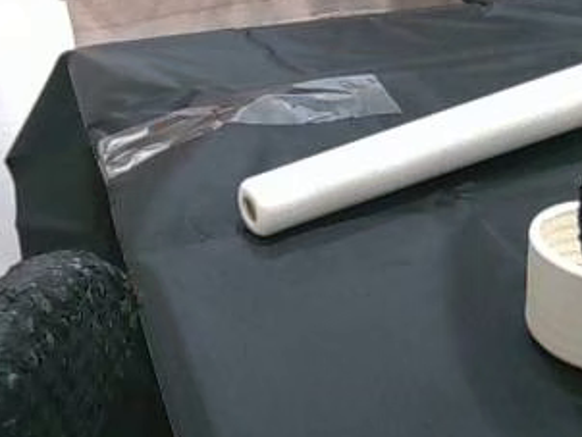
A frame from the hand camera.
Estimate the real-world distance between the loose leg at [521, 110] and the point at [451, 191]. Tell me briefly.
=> 6.5 cm
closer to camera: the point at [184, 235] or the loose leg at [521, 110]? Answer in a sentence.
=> Pretty sure it's the point at [184, 235].
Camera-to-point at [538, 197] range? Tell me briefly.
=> Close to 37.0 cm.
